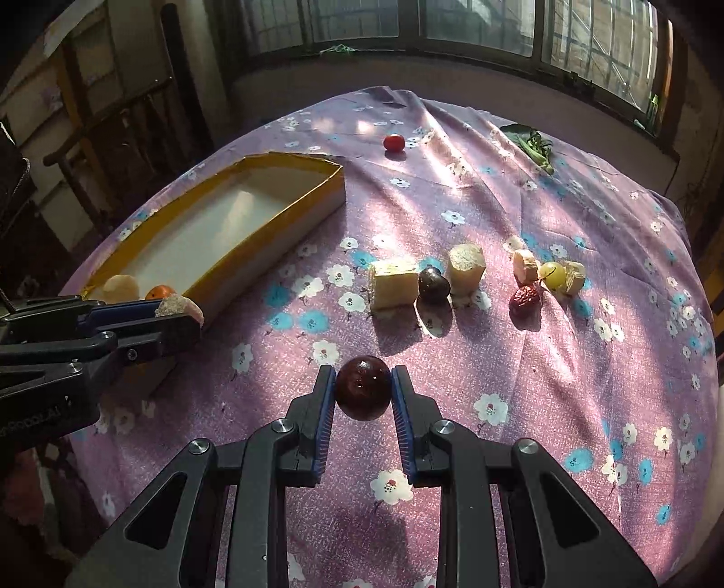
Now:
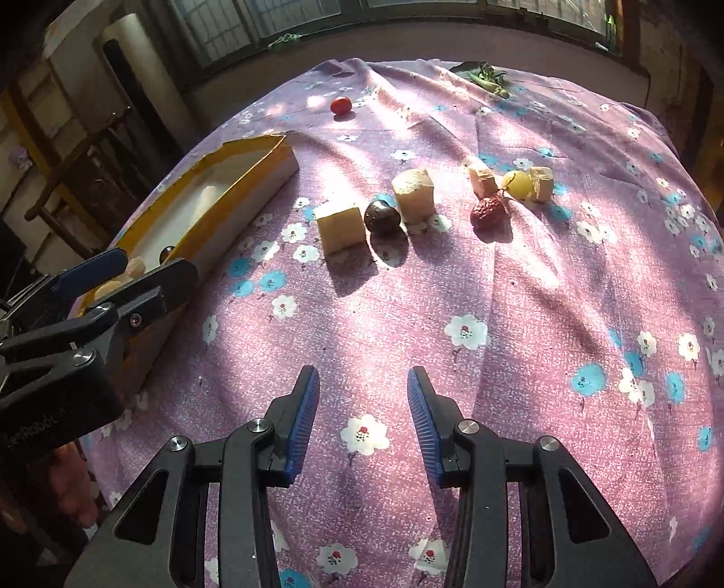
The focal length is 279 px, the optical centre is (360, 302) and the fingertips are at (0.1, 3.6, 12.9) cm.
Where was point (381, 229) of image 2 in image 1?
[431, 298]
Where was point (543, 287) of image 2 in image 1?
[559, 380]
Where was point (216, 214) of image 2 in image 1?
[262, 236]
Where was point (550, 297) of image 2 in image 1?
[563, 389]
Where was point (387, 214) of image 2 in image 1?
[440, 284]
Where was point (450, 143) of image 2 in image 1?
[499, 217]
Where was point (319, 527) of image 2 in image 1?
[344, 565]
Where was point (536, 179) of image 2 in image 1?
[571, 275]
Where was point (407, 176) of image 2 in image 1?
[463, 250]
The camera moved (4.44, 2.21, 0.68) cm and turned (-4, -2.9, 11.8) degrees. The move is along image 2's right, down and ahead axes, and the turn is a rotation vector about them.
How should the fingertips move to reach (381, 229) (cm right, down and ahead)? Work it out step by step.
In image 1: (431, 298)
Lens distortion: small
Corrected for the turn = (431, 298) rotated by (4, 2.9, -11.8) degrees = (442, 262)
Disparity in x = 442 − 381 = 61 px
Pixels from centre = 442 − 360 = 82 px
Depth = (focal length × move right − pixels from centre × move ahead) / disparity = (279 × 4.44 − 82 × 0.68) / 61 = (1238.76 − 55.76) / 61 = 1183 / 61 = 19.4 cm
Right of the camera = (x − centre x) × depth / focal length = (381 − 360) × 19.4 / 279 = 1.5 cm
Down from the camera = (y − centre y) × depth / focal length = (229 − 302) × 19.4 / 279 = -5.1 cm
From the fingertips = (right, down, depth) − fingertips = (1.5, -5.1, 19.4) − (0.1, 3.6, 12.9) = (1.4, -8.7, 6.5) cm
Would the fingertips close on that exact spot? no
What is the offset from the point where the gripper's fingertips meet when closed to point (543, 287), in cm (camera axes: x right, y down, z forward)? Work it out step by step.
In image 1: (559, 380)
Lens distortion: too large to triangulate
Depth by eye ≈ 14.2 cm
Right of the camera ≈ 11.1 cm
Down from the camera ≈ -0.9 cm
From the fingertips = (right, down, depth) − fingertips = (11.1, -0.9, 14.2) − (0.1, 3.6, 12.9) = (11.0, -4.5, 1.3) cm
Would the fingertips close on that exact spot? no
